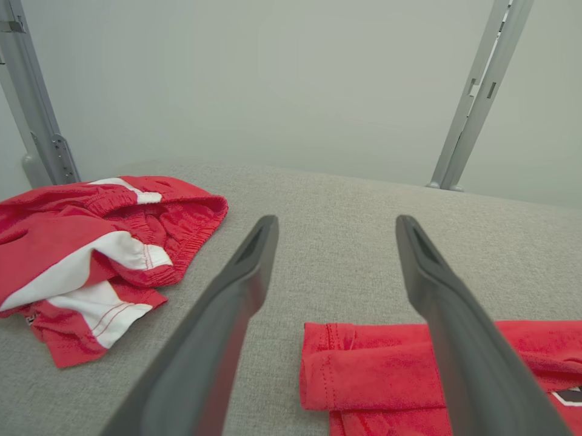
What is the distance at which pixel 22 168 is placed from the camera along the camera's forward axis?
67.5 cm

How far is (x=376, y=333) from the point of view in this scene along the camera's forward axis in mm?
211

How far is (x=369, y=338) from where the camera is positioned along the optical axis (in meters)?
0.206

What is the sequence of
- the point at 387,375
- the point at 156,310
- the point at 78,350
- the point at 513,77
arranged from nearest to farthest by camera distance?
the point at 387,375 < the point at 78,350 < the point at 156,310 < the point at 513,77

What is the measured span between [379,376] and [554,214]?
1.422ft

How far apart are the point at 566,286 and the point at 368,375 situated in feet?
0.837

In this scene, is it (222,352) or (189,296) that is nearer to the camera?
(222,352)

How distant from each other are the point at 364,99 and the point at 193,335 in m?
0.674

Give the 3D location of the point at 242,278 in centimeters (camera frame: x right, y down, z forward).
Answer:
(-1.2, 1.6, 7.9)

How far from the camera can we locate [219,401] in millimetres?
66

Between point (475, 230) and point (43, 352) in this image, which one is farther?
point (475, 230)

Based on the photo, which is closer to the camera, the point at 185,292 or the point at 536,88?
the point at 185,292

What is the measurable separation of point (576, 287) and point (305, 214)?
298 millimetres

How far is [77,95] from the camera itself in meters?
0.734

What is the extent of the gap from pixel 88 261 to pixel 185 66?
588mm

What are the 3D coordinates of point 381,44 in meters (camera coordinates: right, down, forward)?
(0.185, -0.359, 0.577)

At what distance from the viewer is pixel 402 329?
0.215 metres

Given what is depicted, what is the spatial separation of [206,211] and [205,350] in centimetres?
27.8

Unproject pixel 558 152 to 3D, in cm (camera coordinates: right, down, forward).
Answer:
(65.2, -16.0, 63.5)

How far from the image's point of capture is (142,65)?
671 mm

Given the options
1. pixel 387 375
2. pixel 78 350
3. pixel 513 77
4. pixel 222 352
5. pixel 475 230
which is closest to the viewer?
pixel 222 352

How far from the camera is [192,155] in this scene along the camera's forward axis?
0.784m

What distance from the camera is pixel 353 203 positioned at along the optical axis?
0.379 m
